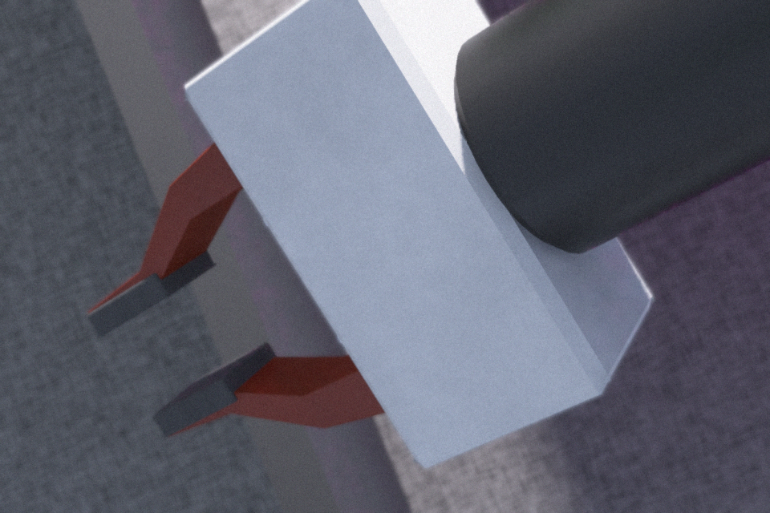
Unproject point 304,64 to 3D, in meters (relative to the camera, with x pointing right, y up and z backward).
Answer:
(-0.018, 0.043, -0.275)

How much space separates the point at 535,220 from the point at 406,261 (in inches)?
1.29

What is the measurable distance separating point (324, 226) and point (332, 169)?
0.047 ft

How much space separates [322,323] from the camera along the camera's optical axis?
1.020 meters

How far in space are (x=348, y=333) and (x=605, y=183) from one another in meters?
0.074

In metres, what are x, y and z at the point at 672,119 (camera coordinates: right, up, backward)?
(0.058, 0.028, -0.246)

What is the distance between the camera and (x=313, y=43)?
0.894 feet

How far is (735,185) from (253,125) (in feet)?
3.694

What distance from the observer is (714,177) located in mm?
259

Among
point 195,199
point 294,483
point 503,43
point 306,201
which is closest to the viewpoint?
point 503,43

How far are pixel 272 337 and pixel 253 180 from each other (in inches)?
8.03

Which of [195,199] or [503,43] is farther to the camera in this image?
[195,199]

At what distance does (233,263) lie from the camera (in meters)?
0.474

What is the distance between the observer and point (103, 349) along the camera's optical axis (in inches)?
51.97

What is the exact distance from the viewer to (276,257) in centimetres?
74.3

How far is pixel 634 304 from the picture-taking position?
0.304m

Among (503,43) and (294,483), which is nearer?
(503,43)

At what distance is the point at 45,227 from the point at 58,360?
0.145 meters

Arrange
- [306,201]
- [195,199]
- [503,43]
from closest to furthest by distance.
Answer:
[503,43] → [306,201] → [195,199]

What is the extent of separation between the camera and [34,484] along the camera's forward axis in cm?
130.9

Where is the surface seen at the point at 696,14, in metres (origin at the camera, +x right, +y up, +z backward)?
(0.060, 0.047, -0.238)

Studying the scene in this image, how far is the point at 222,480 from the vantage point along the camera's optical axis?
1.310m
